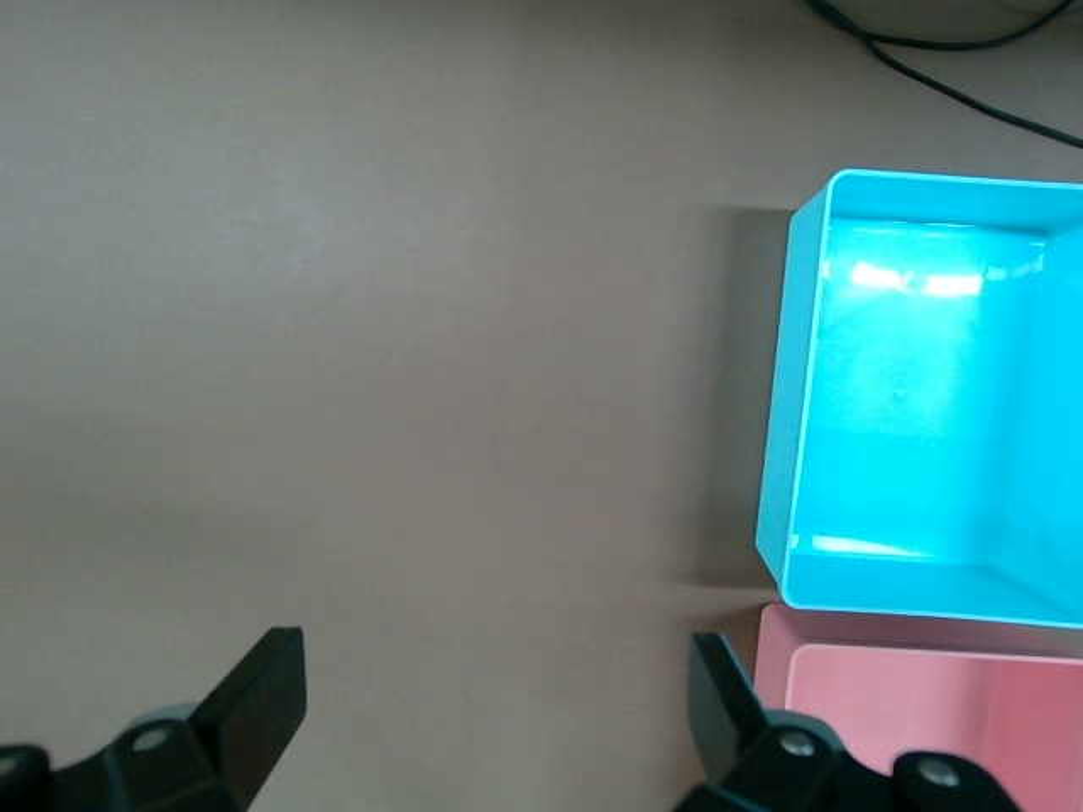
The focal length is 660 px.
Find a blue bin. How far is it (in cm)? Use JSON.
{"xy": [923, 494], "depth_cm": 57.7}
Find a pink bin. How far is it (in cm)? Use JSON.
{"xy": [984, 692], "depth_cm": 59.3}
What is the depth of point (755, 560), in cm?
58.5
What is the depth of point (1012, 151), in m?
0.542
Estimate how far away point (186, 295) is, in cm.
56.6
